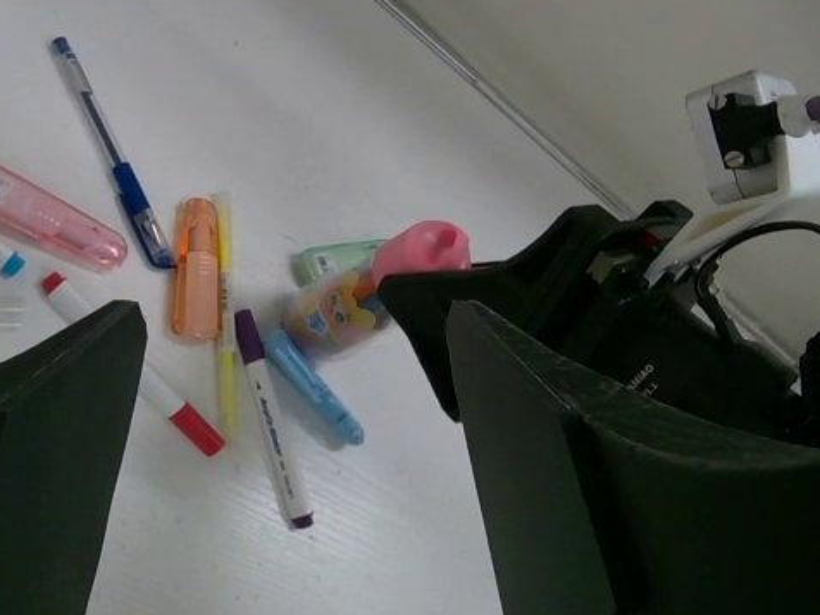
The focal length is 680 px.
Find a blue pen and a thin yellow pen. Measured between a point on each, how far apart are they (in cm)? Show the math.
Blue pen: at (149, 231), depth ≈ 36.9 cm
Thin yellow pen: at (224, 352), depth ≈ 36.8 cm
Gap in the image plane ≈ 7.8 cm
Depth gap = 36.9 − 36.8 = 0.1 cm
Total distance = √(gap in the image plane² + depth gap²) = √(7.8² + 0.1²) = 7.8 cm
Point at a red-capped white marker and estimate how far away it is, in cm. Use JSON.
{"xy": [57, 295], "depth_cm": 32.8}
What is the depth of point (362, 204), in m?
0.49
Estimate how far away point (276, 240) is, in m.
0.43
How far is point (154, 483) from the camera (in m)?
0.33
